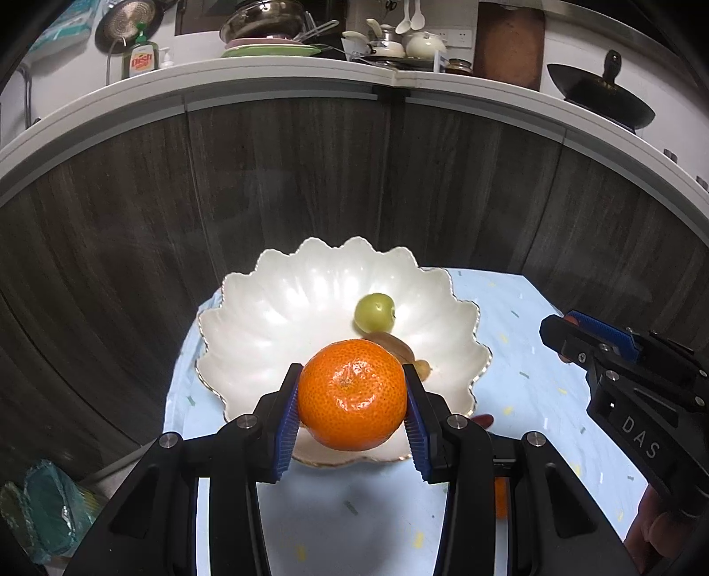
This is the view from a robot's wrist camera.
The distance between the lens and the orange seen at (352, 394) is eighty-eight millimetres.
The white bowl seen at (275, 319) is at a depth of three hundred seventeen millimetres.
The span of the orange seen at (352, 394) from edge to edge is forty millimetres.
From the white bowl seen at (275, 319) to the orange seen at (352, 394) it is two hundred forty-six millimetres.
